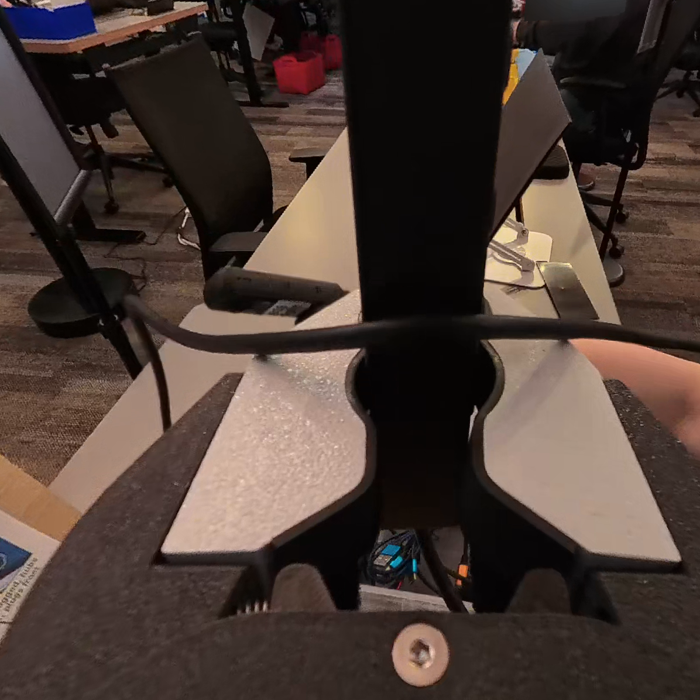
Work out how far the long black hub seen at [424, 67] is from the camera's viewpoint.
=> 5.9 cm
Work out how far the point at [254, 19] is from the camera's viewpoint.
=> 473.2 cm
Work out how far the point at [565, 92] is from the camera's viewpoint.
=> 176.7 cm
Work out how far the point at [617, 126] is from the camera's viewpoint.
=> 174.8 cm
